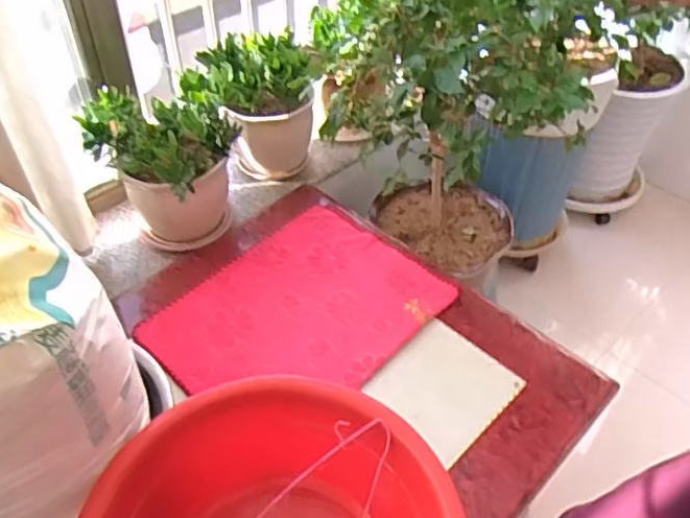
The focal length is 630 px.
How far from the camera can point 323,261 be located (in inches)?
47.77

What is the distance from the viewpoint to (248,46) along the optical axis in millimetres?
1326

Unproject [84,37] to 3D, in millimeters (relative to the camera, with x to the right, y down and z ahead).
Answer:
(-468, -397, 1128)

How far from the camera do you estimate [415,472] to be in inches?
30.91

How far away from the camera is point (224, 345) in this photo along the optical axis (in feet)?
3.52

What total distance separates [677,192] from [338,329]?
1.43 meters

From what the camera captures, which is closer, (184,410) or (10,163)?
(184,410)

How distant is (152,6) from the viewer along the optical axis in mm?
1309

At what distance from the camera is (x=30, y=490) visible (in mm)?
723

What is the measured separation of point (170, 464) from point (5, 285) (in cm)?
32.9

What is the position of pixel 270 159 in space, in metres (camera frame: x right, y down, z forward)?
(-0.161, -0.216, 1.366)

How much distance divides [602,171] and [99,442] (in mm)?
1680

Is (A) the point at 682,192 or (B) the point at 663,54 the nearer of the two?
(B) the point at 663,54

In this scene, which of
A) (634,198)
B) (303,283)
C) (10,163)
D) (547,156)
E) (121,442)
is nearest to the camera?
(121,442)

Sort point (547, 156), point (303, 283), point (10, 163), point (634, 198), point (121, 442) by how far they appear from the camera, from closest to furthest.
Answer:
point (121, 442) < point (10, 163) < point (303, 283) < point (547, 156) < point (634, 198)

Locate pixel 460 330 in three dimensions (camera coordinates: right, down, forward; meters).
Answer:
(0.206, 0.127, 1.119)

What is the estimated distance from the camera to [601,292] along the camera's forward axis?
2.17 meters

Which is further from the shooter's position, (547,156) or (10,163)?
(547,156)

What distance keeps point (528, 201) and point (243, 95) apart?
2.654ft

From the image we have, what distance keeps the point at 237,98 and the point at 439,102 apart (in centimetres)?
44.6

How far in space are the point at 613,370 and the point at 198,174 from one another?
1974 mm

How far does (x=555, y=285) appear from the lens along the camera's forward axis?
2158 mm

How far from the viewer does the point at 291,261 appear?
3.975ft
